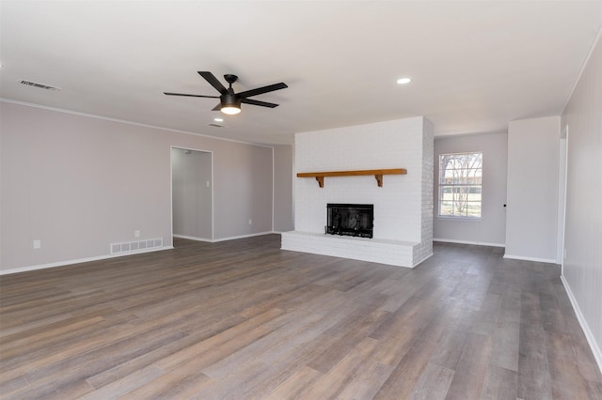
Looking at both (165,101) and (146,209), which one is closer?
(165,101)

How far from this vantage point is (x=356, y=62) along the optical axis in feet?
9.89

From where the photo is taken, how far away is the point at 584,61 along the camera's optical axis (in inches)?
115

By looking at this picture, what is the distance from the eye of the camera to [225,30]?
2.43 metres

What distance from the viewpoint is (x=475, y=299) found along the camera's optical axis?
3.48 metres

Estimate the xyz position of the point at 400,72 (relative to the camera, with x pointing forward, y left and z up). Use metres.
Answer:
(3.27, -1.05, 1.35)

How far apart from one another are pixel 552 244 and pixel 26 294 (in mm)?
7598

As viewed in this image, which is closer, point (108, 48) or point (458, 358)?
point (458, 358)

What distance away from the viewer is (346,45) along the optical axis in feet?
8.77

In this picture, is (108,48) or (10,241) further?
(10,241)

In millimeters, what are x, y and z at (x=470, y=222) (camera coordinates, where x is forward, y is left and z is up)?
(7094, -3902, -508)

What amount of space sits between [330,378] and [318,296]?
1542 mm

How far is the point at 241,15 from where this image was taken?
2223 millimetres

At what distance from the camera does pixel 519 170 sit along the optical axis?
5418 millimetres

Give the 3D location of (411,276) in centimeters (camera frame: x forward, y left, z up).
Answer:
(436, -156, -108)

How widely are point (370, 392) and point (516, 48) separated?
3.00 metres

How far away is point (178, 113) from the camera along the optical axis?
5035mm

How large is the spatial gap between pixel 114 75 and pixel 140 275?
2.66 metres

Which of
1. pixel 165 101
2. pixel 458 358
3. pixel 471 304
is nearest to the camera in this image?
pixel 458 358

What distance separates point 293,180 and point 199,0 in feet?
22.1

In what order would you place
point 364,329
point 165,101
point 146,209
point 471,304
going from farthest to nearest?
point 146,209, point 165,101, point 471,304, point 364,329

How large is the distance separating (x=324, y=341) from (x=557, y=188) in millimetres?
5008

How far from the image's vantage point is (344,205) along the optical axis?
237 inches
